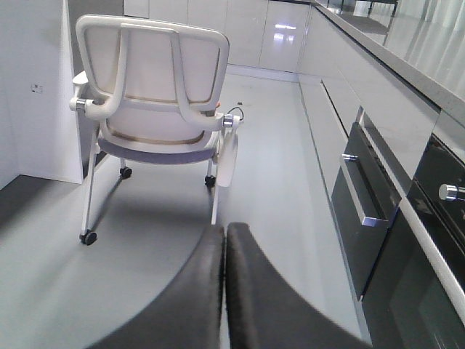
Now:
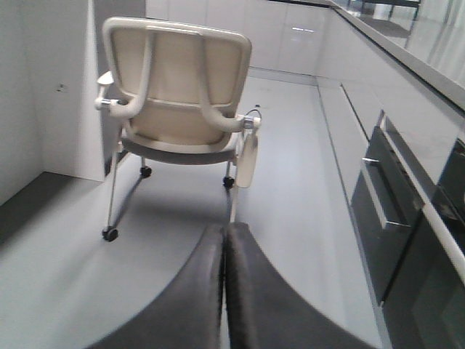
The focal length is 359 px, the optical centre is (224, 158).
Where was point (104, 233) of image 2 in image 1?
[82, 236]
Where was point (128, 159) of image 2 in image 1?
[107, 160]
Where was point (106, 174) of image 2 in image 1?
[84, 176]
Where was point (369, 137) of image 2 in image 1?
[348, 133]
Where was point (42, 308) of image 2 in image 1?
[19, 315]
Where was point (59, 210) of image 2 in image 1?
[37, 213]
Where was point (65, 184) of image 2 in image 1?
[41, 187]
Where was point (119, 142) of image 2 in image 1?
[96, 143]
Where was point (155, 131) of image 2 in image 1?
[133, 131]
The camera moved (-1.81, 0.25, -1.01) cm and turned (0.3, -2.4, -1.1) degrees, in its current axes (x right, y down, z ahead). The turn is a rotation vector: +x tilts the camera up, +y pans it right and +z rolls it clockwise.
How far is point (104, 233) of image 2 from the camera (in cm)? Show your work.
In image 1: (82, 236)
Lens distortion: small
Corrected for the turn = (82, 236) rotated by (-0.3, 2.4, 1.1) degrees = (98, 234)
Parallax in x = 98 - 104 = -6 px, too small to triangulate
Depth ≈ 140.5 cm
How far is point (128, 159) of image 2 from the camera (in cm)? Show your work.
In image 1: (107, 160)
Lens distortion: small
Corrected for the turn = (107, 160) rotated by (-0.3, 2.4, 1.1) degrees = (123, 160)
Parallax in x = 123 - 128 = -5 px, too small to triangulate
Depth ≈ 199.3 cm
